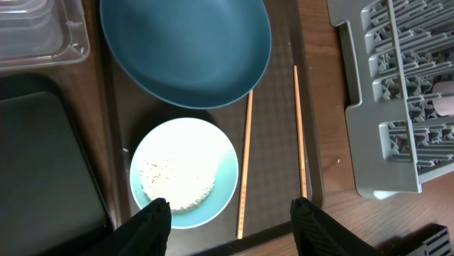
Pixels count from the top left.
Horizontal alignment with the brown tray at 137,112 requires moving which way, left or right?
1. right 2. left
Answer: 2.
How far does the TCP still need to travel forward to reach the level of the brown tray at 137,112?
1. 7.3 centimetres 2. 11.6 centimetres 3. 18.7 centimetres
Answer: 3.
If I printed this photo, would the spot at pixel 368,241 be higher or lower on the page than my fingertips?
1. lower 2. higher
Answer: 1.
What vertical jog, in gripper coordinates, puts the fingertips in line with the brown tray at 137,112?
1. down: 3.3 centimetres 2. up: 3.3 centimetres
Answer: 1.
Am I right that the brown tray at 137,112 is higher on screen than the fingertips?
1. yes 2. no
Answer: 1.
